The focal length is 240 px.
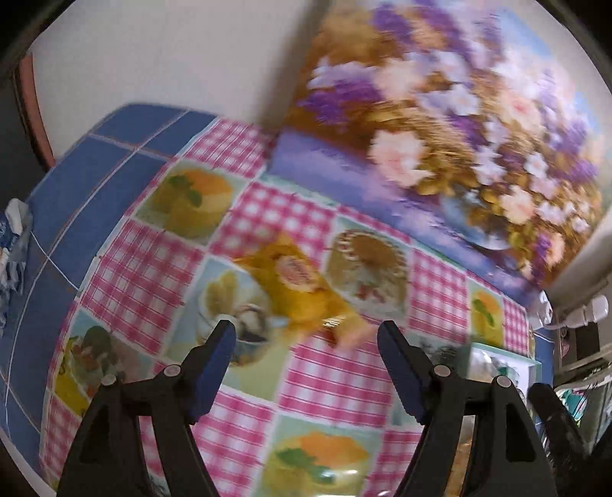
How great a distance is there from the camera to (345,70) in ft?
0.65

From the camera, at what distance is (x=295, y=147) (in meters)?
0.28

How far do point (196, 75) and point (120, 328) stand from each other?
1.417ft

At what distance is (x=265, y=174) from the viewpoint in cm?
31.7

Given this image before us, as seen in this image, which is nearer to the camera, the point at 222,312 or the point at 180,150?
the point at 222,312

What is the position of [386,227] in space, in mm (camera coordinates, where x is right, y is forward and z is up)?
(119, 325, 51)

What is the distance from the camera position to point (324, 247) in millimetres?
283

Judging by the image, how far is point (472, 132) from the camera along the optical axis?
20.1cm

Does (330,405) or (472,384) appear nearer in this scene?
(472,384)

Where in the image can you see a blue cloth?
(87, 184)

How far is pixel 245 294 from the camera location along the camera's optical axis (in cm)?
23.5

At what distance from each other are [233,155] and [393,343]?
13.23 inches

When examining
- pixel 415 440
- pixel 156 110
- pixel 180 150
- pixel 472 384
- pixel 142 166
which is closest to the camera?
pixel 472 384

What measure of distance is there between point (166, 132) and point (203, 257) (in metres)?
0.28

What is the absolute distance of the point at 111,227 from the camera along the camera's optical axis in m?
0.22

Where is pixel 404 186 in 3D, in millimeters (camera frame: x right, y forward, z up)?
(132, 281, 102)

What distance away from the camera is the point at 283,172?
0.31 metres

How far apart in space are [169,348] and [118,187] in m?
0.24
